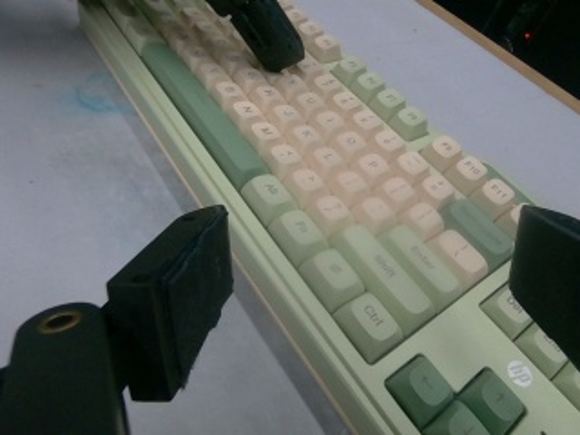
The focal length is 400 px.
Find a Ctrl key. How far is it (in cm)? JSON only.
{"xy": [368, 325], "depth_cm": 14.3}
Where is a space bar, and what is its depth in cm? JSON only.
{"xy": [240, 162], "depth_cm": 18.0}
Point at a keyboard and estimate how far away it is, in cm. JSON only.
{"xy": [374, 212], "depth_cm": 17.9}
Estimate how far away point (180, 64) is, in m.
0.221
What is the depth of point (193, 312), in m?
0.075
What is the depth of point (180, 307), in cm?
7.0
